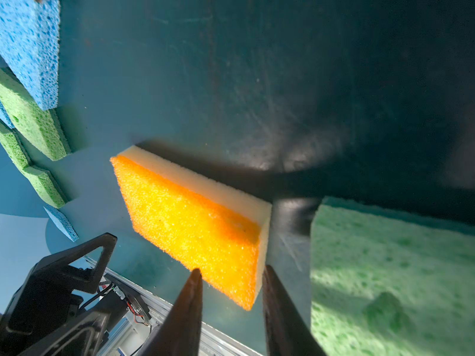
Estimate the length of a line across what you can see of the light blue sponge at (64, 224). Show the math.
Physical size ≈ 11.8 cm
Edges: (49, 206), (76, 240)
Apparent size = sqrt((76 - 49)^2 + (240 - 206)^2) = 43 px
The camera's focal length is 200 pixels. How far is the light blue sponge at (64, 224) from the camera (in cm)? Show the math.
Depth = focal length * physical size / apparent size = 200 * 11.8 / 43 = 54.9 cm
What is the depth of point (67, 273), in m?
0.218
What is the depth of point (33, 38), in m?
0.144
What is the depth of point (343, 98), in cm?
6.6
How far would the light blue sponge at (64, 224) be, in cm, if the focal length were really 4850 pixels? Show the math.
Depth = focal length * physical size / apparent size = 4850 * 11.8 / 43 = 1330.9 cm
